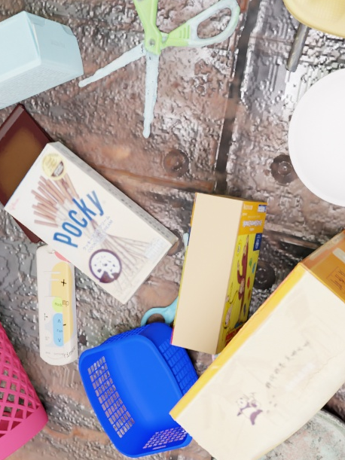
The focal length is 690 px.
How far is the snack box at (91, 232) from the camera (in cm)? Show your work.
Edges: (26, 173), (151, 272)
Physical span ≈ 15.2 cm
Apparent span = √((151 - 26)² + (272 - 173)²) = 159 px
Distance = focal length × physical span / apparent span = 690 × 15.2 / 159 = 66.0 cm
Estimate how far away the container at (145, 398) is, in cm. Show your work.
Edges: (120, 333), (169, 450)
Physical span ≈ 12.1 cm
Apparent span = √((169 - 120)² + (450 - 333)²) = 127 px
Distance = focal length × physical span / apparent span = 690 × 12.1 / 127 = 65.7 cm
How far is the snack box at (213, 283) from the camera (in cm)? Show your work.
Edges: (230, 196), (203, 353)
Physical span ≈ 13.7 cm
Apparent span = √((230 - 203)² + (353 - 196)²) = 159 px
Distance = focal length × physical span / apparent span = 690 × 13.7 / 159 = 59.5 cm
